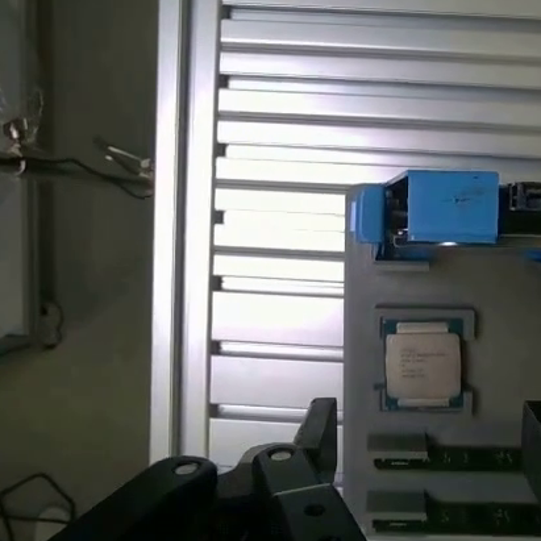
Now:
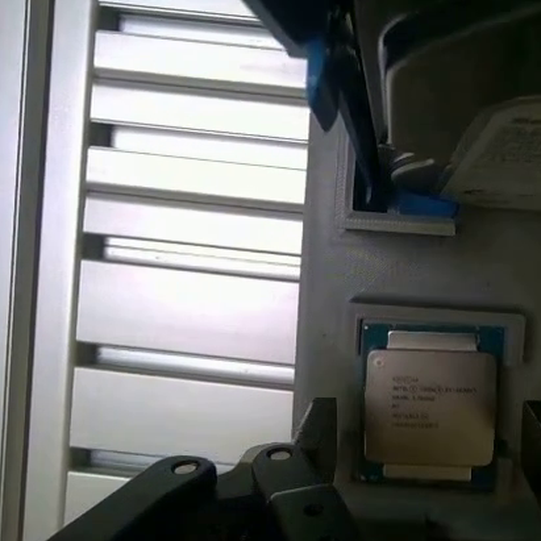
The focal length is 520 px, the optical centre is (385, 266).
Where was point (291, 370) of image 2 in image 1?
[341, 350]
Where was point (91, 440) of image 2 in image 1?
[221, 399]
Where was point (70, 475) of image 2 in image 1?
[211, 421]
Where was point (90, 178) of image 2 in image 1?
[216, 243]
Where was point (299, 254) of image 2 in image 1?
[343, 281]
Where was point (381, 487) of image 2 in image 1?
[397, 412]
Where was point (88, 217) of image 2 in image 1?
[216, 266]
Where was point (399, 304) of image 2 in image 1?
[403, 308]
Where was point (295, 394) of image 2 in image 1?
[344, 365]
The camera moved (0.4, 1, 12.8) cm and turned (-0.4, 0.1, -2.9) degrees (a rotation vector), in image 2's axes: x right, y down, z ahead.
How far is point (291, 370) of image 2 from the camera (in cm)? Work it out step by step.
Same point in image 1: (341, 350)
Lens distortion: small
Without the rotation = (341, 350) rotated by (0.4, -0.1, 2.9) degrees = (336, 344)
Shift in x = 336 - 291 = 45 px
Pixels from centre = 336 - 385 = -49 px
Depth = (focal length * move right - pixels from centre * move ahead) / shift = (520 * 0.4 - (-49) * 12.8) / 45 = (208 - (-627.2)) / 45 = 835.2 / 45 = 18.6 cm
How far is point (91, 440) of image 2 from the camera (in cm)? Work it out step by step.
Same point in image 1: (221, 399)
Lens distortion: small
Without the rotation = (221, 399) rotated by (0.4, -0.1, 2.9) degrees = (214, 387)
Shift in x = 214 - 91 = 123 px
Pixels from centre = 214 - 385 = -171 px
Depth = (focal length * move right - pixels from centre * move ahead) / shift = (520 * 0.4 - (-171) * 12.8) / 123 = (208 - (-2188.8)) / 123 = 2396.8 / 123 = 19.5 cm
